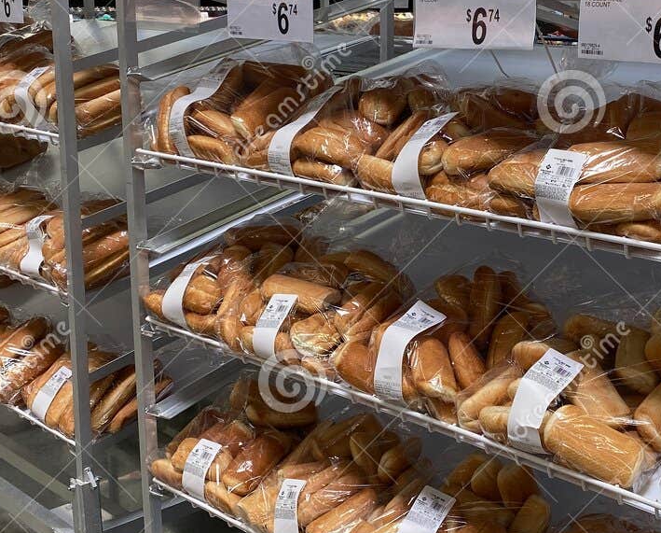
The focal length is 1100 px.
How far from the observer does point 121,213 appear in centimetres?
295

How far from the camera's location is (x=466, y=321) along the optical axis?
2054 mm

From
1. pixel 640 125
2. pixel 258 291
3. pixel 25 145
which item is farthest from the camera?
pixel 25 145

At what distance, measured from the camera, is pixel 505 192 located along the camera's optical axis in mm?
1737

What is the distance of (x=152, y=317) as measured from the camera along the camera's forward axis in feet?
8.39

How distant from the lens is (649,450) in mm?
1630

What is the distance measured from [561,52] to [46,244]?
143 centimetres

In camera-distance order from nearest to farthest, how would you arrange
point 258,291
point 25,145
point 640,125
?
point 640,125 → point 258,291 → point 25,145

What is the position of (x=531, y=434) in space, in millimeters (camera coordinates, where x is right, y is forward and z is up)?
(316, 1704, -264)

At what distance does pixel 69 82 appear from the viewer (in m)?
2.61

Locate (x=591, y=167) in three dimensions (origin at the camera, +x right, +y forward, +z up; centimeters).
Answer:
(39, 161, 15)

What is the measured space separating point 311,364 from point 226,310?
29cm

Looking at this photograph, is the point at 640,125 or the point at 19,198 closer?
the point at 640,125

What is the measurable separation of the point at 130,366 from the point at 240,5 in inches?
44.7

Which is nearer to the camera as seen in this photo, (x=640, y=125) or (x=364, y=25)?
(x=640, y=125)

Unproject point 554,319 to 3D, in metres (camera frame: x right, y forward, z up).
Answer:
(0.42, 2.03, -0.10)

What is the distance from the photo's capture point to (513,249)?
7.57 ft

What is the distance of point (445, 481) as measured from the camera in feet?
7.17

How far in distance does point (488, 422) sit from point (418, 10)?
694mm

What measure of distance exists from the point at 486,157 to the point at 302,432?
3.20 feet

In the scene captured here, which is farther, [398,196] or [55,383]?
[55,383]

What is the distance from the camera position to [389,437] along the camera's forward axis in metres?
2.31

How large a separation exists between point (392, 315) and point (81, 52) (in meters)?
1.34
